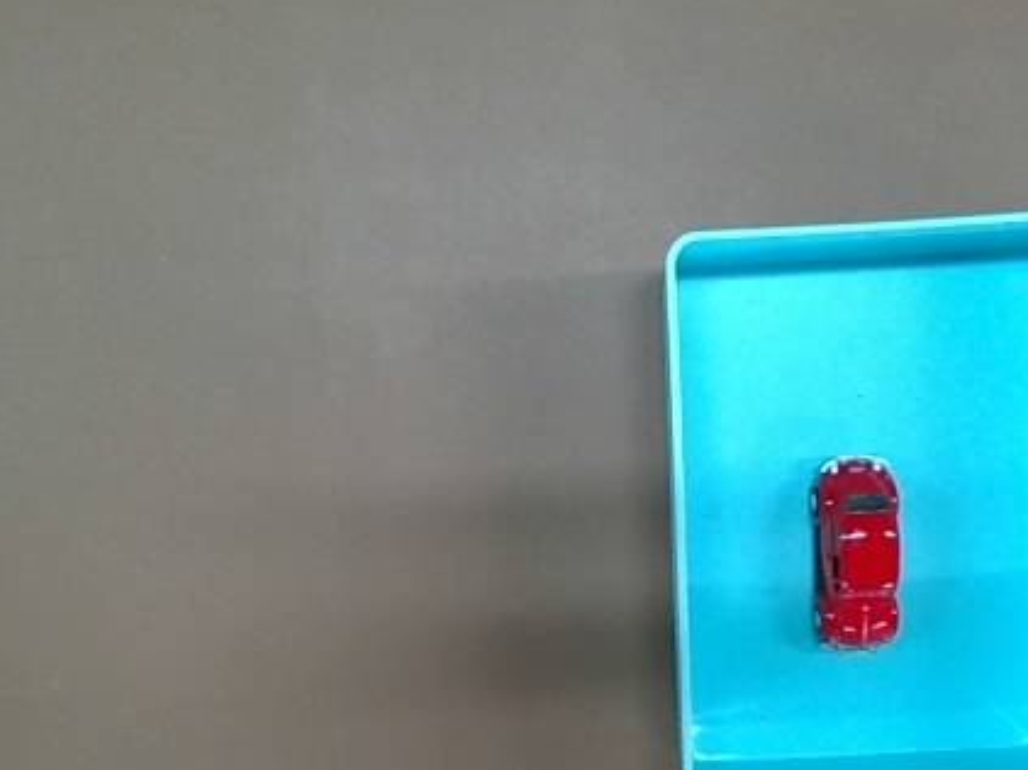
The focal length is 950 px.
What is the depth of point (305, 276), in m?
0.534
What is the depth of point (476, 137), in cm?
51.9
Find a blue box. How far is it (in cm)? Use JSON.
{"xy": [999, 354], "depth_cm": 53.3}
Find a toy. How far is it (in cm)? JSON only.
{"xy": [853, 500], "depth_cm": 51.5}
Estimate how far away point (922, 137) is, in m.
0.513
